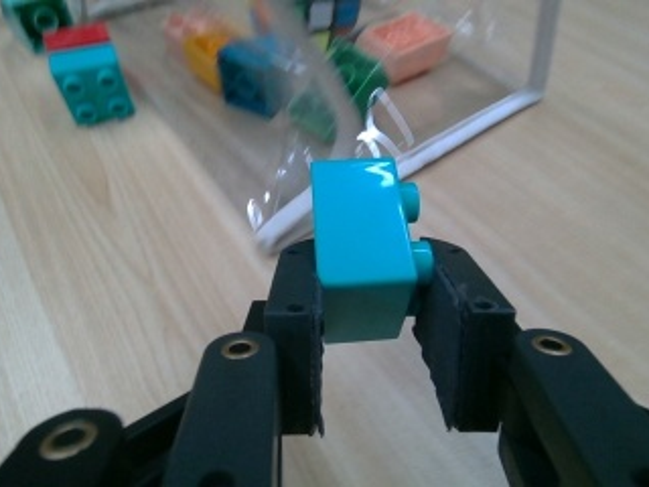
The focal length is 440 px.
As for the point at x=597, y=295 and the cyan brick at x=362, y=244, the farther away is the point at x=597, y=295.
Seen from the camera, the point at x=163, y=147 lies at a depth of 23 centimetres.
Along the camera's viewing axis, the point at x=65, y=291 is 18 centimetres out.
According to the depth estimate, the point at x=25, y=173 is 22 centimetres from the camera.
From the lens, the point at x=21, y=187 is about 21 centimetres away.
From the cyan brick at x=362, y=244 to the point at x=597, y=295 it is 15 centimetres.
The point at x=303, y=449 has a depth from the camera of 14 centimetres.
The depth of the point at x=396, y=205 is 9 centimetres.
